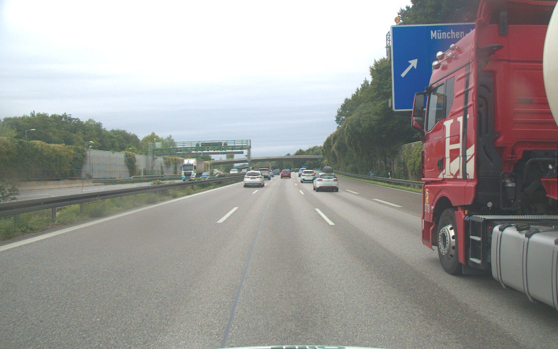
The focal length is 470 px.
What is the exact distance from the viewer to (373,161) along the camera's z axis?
72.3 metres

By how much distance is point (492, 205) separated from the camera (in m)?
5.86

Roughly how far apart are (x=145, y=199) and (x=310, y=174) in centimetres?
3673

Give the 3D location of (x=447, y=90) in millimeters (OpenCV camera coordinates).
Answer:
(2540, -1197, 7251)

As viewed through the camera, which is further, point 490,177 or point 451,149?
point 451,149

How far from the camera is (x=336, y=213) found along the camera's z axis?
17488 millimetres

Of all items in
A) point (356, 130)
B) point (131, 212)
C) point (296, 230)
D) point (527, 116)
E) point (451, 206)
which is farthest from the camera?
point (356, 130)

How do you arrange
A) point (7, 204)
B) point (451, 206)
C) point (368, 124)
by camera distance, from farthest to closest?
1. point (368, 124)
2. point (7, 204)
3. point (451, 206)

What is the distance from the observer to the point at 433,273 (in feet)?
23.6

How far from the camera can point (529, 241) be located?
5116mm

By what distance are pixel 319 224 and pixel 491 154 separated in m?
8.08

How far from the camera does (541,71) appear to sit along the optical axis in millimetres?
5688

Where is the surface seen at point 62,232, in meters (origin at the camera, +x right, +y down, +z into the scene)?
(-5.43, 1.42, 11.54)

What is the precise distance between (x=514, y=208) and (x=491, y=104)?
1276mm

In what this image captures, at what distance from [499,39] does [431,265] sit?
368cm

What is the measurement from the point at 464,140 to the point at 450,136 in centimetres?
58

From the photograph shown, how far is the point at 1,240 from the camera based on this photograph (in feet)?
33.5

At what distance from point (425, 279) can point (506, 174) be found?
6.64 ft

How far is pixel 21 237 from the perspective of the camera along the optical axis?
10670 millimetres

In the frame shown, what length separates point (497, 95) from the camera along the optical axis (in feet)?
19.1

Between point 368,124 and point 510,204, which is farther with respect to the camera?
point 368,124

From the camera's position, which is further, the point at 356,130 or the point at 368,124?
the point at 356,130

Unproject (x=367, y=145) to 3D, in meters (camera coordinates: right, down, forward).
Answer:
(12.75, -3.73, 71.46)
